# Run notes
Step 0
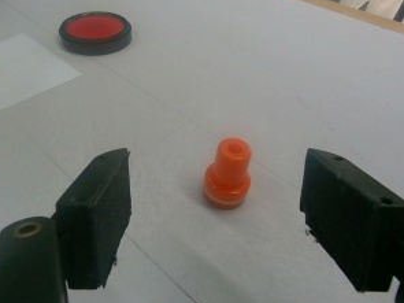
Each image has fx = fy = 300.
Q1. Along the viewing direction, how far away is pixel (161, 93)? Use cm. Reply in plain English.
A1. About 24.3 centimeters.

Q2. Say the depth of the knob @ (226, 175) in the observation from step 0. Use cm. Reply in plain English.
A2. Roughly 15.7 centimeters from the viewpoint.

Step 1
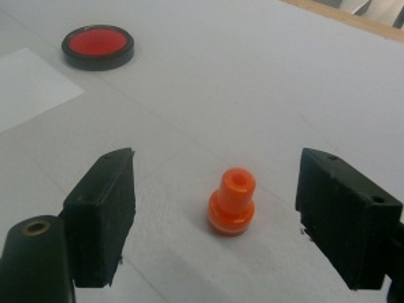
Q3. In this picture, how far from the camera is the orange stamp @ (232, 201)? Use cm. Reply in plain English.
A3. Roughly 15.5 centimeters.

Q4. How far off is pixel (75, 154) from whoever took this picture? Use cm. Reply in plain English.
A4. It's roughly 20.5 centimeters from the lens.

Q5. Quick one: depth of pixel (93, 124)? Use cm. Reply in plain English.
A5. Roughly 22.7 centimeters.

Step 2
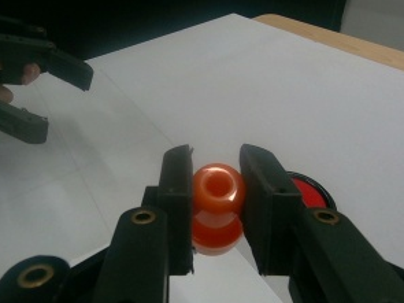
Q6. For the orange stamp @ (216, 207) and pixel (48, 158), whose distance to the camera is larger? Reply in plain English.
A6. Farther: pixel (48, 158)

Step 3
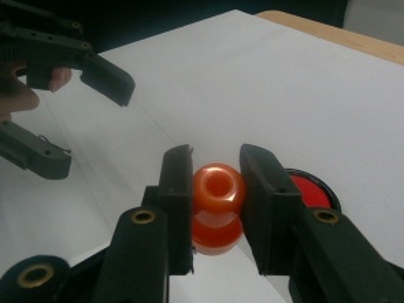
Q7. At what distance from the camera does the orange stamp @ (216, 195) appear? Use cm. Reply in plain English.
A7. Close to 9.2 centimeters.

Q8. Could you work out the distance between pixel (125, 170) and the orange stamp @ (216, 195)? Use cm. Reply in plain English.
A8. roughly 19.7 centimeters

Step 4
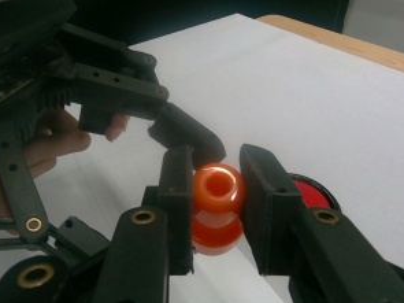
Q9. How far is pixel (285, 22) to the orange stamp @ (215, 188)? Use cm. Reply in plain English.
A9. About 57.5 centimeters.

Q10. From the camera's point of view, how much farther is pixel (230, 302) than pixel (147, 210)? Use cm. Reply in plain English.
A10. It's 11.4 centimeters farther away.

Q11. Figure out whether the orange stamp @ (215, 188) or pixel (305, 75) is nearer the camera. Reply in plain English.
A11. It's the orange stamp @ (215, 188).

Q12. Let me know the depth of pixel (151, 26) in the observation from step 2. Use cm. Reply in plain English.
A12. Estimated at 59.2 centimeters.

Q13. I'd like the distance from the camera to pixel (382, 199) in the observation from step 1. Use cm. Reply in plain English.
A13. Close to 7.1 centimeters.

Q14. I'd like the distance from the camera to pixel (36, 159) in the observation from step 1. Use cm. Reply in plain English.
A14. Approximately 19.9 centimeters.

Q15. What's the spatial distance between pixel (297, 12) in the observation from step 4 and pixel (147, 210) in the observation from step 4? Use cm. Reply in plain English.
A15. Best guess: 125.4 centimeters.

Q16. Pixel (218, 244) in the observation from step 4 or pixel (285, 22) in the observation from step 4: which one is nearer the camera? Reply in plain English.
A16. Pixel (218, 244) in the observation from step 4 is closest.

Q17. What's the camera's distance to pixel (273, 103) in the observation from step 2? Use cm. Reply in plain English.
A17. About 34.4 centimeters.

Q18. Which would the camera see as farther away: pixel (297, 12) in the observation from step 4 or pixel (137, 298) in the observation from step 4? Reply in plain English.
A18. It would be pixel (297, 12) in the observation from step 4.

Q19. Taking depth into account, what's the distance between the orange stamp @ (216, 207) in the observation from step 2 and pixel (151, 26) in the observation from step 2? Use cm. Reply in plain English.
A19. approx 57.8 centimeters

